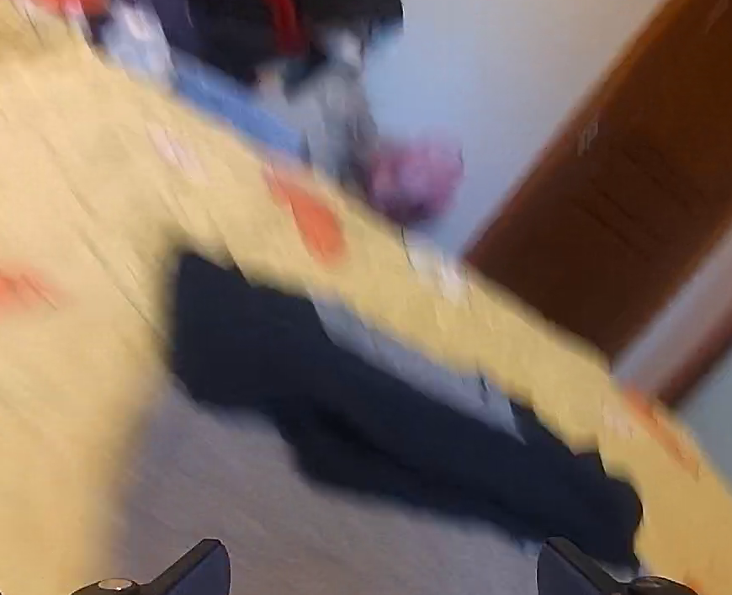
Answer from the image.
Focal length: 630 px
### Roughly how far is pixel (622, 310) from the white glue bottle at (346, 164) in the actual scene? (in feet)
I can't answer that: there isn't a white glue bottle in the photo.

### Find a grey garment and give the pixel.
(327, 581)

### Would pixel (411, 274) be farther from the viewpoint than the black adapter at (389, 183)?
This image doesn't seem to have a black adapter in it.

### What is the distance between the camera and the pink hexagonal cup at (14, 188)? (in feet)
The camera can't see the pink hexagonal cup from here.

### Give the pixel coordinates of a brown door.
(671, 159)

